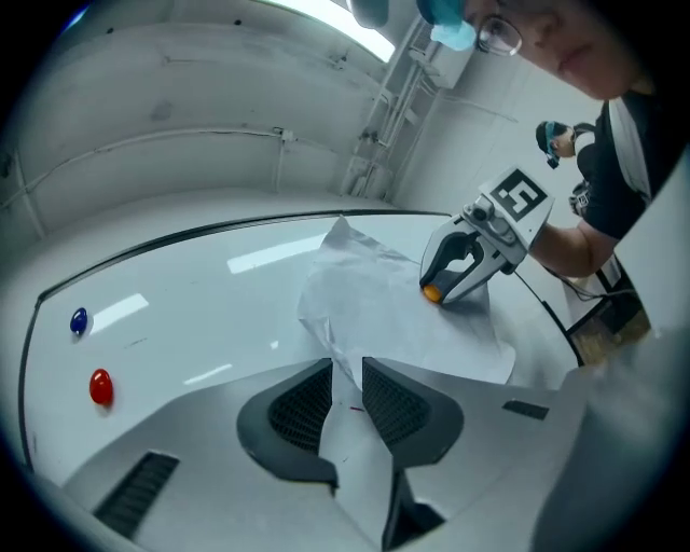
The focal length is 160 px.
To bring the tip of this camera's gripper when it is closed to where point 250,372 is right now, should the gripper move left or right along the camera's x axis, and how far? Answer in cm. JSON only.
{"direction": "left", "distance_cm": 8.2}

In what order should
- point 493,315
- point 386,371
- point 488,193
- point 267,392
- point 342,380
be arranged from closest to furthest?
point 267,392 < point 386,371 < point 342,380 < point 488,193 < point 493,315

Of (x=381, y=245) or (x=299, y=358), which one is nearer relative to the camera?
(x=299, y=358)

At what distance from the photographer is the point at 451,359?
155 mm

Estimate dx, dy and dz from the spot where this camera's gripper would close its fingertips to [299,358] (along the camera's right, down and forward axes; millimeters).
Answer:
(-46, 15, 12)

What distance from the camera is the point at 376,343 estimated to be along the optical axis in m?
0.15

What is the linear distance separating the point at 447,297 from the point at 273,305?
20.2 centimetres

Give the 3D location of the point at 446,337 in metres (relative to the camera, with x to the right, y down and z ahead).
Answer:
(0.126, 0.078, 0.175)

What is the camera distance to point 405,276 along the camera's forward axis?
0.24 metres

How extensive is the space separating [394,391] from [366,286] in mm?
136

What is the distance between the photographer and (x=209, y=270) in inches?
6.07

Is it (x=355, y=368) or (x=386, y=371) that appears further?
(x=355, y=368)

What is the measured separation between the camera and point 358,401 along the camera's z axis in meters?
0.11

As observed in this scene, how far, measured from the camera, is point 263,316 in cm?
13.9

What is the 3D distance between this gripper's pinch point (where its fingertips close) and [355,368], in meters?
0.03

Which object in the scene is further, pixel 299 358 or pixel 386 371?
pixel 299 358

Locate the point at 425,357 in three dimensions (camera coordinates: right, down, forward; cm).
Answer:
(8.5, 8.7, 15.2)

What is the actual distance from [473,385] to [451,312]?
7.08 inches

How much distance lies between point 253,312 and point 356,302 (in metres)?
0.10

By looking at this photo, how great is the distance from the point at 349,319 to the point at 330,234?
129 mm

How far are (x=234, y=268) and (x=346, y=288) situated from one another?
132mm

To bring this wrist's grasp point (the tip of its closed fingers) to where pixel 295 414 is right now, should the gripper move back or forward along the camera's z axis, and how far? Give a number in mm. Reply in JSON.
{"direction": "back", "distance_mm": 43}

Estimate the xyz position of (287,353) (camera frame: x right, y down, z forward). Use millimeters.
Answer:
(-48, 64, 123)

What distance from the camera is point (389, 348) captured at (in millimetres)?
150

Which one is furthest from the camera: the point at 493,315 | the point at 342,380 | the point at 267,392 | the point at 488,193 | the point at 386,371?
the point at 493,315

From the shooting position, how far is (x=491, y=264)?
0.529ft

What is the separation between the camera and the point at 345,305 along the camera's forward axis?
0.558ft
